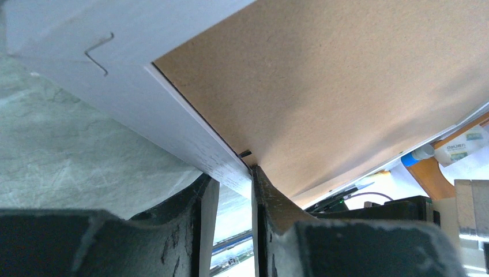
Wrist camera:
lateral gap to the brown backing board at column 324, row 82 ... 3.8 centimetres right
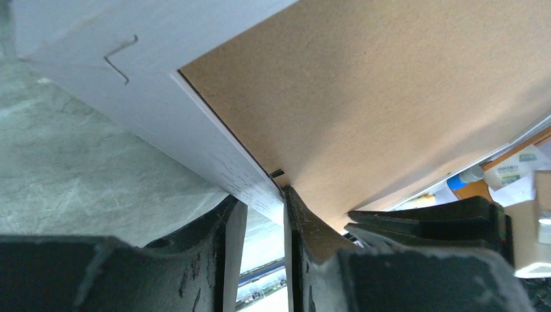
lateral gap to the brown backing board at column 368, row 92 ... 3.9 centimetres right
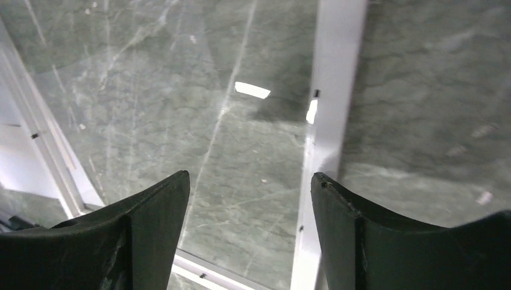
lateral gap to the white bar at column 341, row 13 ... 4.4 centimetres right
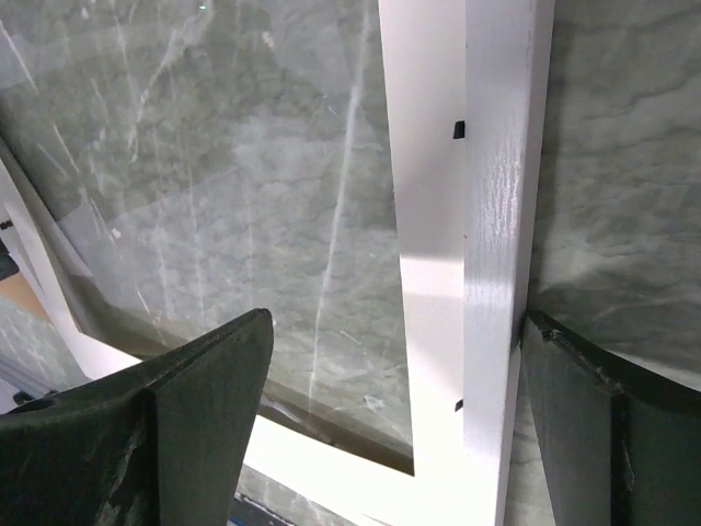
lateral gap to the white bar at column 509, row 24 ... 2.7 centimetres right
